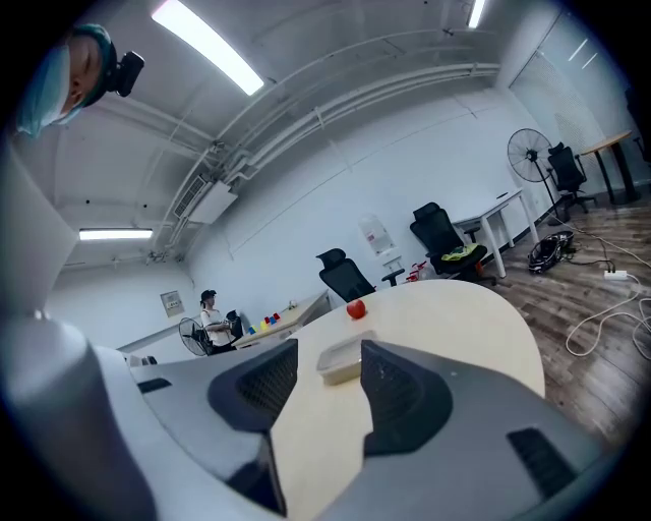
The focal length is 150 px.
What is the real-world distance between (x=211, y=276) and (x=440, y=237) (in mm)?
4331

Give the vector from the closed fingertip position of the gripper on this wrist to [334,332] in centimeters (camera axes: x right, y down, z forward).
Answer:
(3.8, 24.8, 53.8)

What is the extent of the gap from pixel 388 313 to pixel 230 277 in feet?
10.425

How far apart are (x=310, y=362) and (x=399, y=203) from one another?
2.140m

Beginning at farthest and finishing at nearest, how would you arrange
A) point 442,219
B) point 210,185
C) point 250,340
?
point 210,185, point 442,219, point 250,340

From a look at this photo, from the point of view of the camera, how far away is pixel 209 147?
1.318 meters

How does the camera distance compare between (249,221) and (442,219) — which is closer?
(442,219)

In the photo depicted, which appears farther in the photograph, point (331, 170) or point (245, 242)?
point (245, 242)

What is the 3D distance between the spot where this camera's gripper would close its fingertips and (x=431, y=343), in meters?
0.330

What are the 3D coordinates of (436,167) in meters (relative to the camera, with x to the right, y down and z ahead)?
(1.562, -1.375, 1.706)

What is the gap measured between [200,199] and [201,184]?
33.5 centimetres

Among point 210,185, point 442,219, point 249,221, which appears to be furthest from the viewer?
point 249,221

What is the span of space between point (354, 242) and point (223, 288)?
2864 millimetres

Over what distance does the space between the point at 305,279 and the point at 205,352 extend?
2452 millimetres

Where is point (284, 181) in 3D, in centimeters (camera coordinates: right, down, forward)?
(-71.6, -137.5, 234.6)

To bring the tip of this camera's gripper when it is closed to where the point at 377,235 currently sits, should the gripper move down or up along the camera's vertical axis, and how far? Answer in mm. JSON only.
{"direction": "up", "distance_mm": 401}

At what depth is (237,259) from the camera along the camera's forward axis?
2.741 meters

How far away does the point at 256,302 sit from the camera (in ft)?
8.846

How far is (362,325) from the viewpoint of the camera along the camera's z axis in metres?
0.572

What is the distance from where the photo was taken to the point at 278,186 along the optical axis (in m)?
2.382

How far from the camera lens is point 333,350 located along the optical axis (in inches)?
15.83

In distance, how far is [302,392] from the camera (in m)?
0.333

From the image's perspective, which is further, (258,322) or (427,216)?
(258,322)

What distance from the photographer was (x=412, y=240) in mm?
1925

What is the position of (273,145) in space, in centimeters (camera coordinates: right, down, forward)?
(-73.9, -162.5, 173.4)

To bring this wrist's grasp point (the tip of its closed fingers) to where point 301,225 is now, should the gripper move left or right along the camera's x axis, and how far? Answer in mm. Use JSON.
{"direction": "left", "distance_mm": 390}

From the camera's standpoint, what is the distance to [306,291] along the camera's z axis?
2.397 meters
